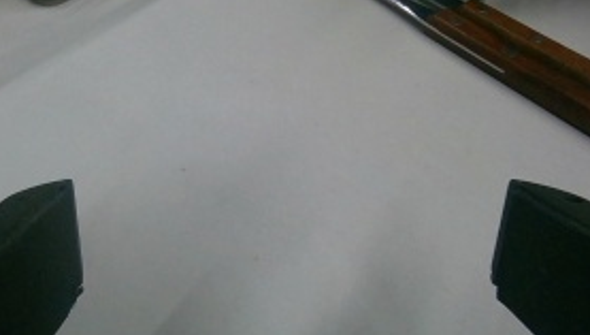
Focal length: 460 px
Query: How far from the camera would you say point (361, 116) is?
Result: 186 mm
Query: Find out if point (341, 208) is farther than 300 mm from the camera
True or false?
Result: False
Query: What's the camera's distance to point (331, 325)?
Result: 132 mm
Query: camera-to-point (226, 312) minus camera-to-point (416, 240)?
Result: -27 mm
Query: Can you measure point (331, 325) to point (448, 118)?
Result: 103 mm
